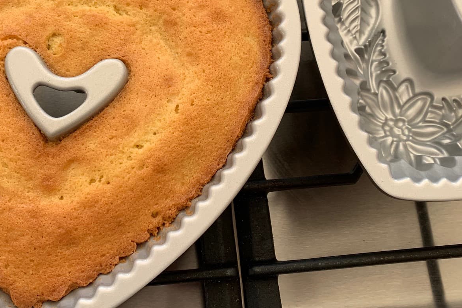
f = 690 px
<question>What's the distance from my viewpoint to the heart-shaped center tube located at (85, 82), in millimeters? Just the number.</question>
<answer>385</answer>
